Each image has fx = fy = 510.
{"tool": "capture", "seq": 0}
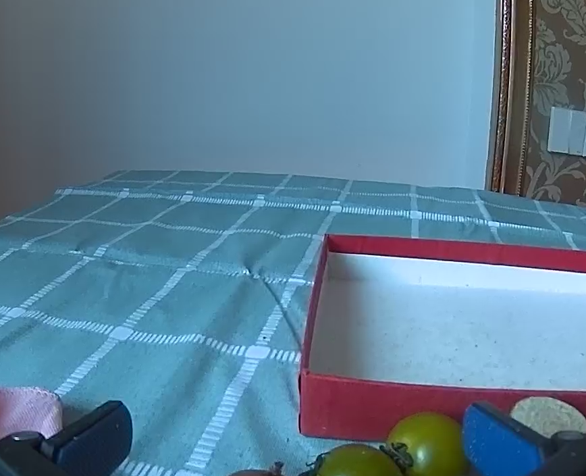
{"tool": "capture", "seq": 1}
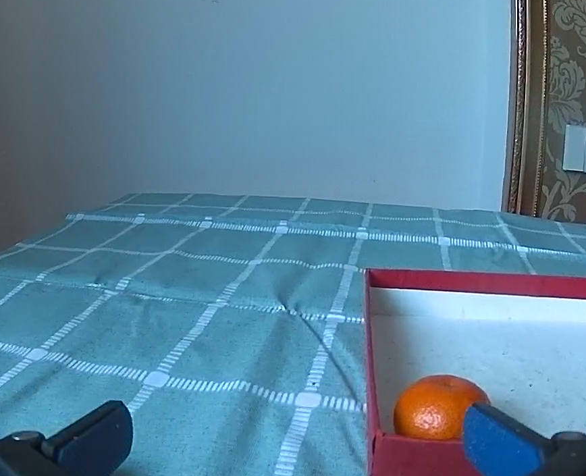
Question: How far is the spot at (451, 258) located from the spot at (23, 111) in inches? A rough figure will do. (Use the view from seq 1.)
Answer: That's roughly 33 in.

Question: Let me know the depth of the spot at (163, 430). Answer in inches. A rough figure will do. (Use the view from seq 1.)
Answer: 9 in from the camera.

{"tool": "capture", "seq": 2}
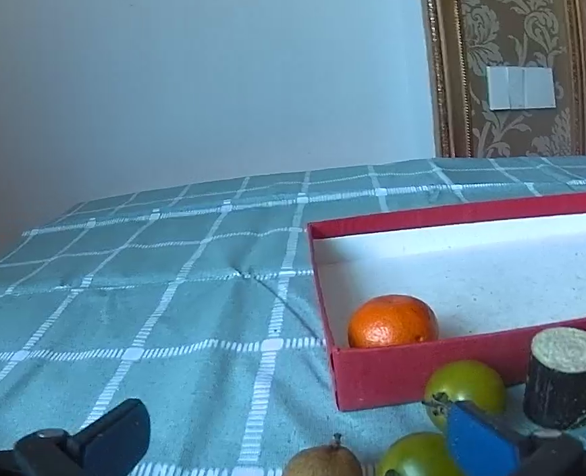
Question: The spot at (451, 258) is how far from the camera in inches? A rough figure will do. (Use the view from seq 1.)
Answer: I'd estimate 19 in.

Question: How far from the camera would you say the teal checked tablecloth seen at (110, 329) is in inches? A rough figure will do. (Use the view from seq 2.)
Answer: Maybe 13 in.

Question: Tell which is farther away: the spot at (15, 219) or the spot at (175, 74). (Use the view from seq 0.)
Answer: The spot at (175, 74), by depth.

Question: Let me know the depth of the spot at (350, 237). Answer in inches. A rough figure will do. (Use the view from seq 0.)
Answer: It's about 15 in away.

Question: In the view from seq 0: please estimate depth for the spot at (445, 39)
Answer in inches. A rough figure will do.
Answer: Estimated at 34 in.

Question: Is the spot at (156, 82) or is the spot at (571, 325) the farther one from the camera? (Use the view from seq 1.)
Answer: I think the spot at (156, 82).

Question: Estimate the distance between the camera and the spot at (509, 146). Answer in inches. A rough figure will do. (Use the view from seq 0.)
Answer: The depth is 35 in.

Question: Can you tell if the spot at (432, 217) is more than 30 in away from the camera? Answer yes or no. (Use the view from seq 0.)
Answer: No

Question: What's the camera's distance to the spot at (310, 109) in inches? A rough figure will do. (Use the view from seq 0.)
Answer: The camera is 36 in from the spot at (310, 109).

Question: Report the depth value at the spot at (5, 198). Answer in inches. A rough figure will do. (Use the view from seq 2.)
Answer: Maybe 35 in.

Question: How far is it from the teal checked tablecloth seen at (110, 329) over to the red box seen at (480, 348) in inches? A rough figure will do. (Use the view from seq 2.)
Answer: Around 10 in, point to point.

